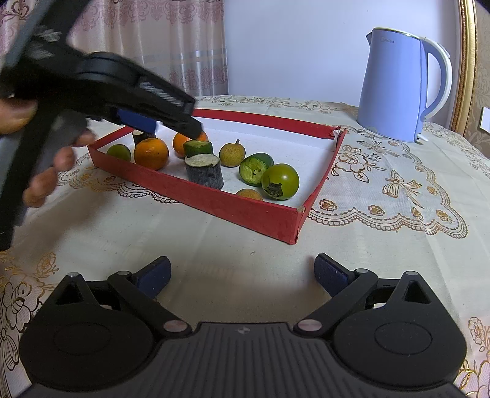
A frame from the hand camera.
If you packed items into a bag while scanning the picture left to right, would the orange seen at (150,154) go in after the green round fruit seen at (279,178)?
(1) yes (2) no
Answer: (2) no
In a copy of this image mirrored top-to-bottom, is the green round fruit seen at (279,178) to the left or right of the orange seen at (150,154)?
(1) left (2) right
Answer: (2) right
